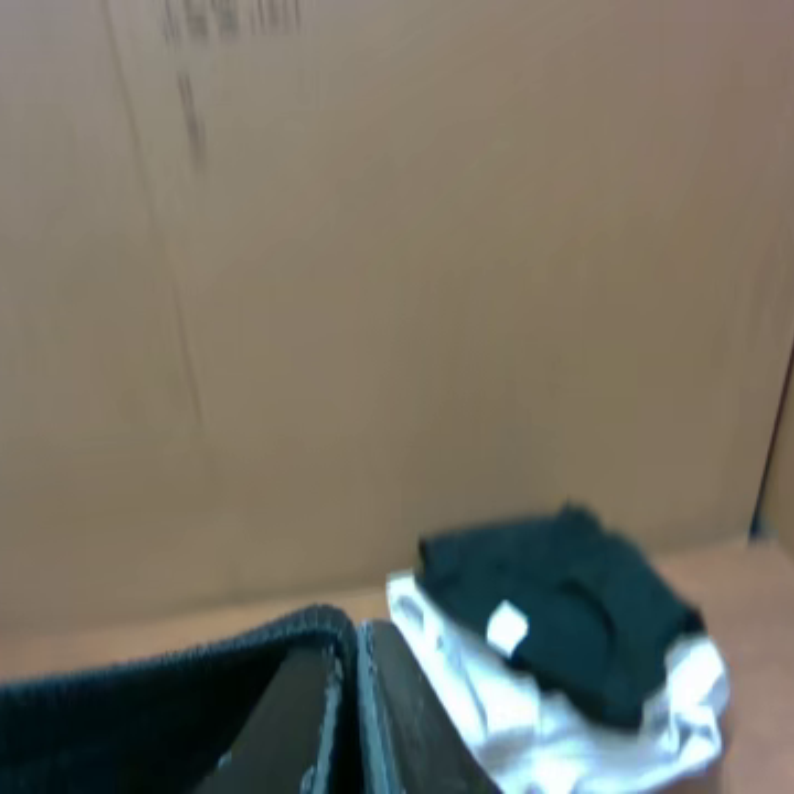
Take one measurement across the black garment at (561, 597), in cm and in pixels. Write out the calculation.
Real span ~ 22.3 cm
Opposite edges: (469, 529), (664, 673)
Apparent span = sqrt((664 - 469)**2 + (673 - 529)**2) = 242 px
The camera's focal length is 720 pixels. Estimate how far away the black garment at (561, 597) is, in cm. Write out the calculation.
Distance from the camera = focal length * real span / apparent span = 720 * 22.3 / 242 = 66.3 cm
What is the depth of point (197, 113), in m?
0.603
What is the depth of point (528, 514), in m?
0.880
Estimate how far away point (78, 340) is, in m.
0.693
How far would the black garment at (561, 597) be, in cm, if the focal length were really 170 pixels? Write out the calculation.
Distance from the camera = focal length * real span / apparent span = 170 * 22.3 / 242 = 15.7 cm
